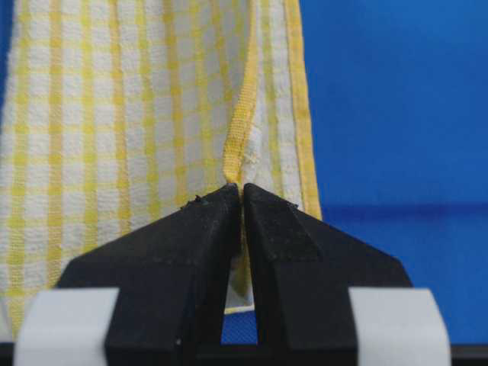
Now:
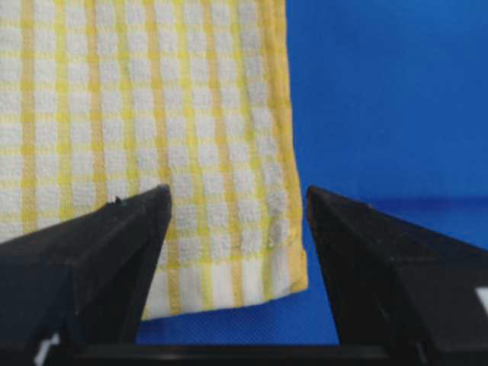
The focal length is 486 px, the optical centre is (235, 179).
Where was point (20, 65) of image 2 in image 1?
[49, 80]
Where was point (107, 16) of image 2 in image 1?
[131, 35]
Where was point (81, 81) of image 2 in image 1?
[105, 94]
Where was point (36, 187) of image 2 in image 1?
[63, 193]
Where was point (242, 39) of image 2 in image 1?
[258, 53]
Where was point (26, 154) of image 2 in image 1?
[53, 163]
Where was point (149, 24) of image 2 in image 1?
[169, 41]
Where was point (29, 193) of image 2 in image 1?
[55, 199]
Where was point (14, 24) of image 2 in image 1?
[44, 43]
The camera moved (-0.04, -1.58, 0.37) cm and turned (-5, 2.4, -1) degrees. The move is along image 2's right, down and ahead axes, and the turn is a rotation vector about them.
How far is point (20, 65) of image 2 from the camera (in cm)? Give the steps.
Same point in image 1: (49, 80)
Lens distortion: small
Without the rotation = (49, 80) rotated by (5, -2.4, 1) degrees = (23, 29)
Parallax in y = 29 − 65 = -36 px
Pixels from centre = 29 − 179 = -150 px
Depth = (focal length × move down − pixels from centre × move ahead) / parallax = (486 × (-1.58) − (-150) × 0.37) / (-36) = (-767.88 − (-55.5)) / (-36) = -712.38 / (-36) = 19.8 cm
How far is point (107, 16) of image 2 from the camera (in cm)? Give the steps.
Same point in image 1: (131, 35)
Lens distortion: small
Without the rotation = (131, 35) rotated by (5, -2.4, 1) degrees = (109, -16)
Parallax in y = -16 − 16 = -32 px
Pixels from centre = -16 − 179 = -195 px
Depth = (focal length × move down − pixels from centre × move ahead) / parallax = (486 × (-1.58) − (-195) × 0.37) / (-32) = (-767.88 − (-72.15)) / (-32) = -695.73 / (-32) = 21.7 cm
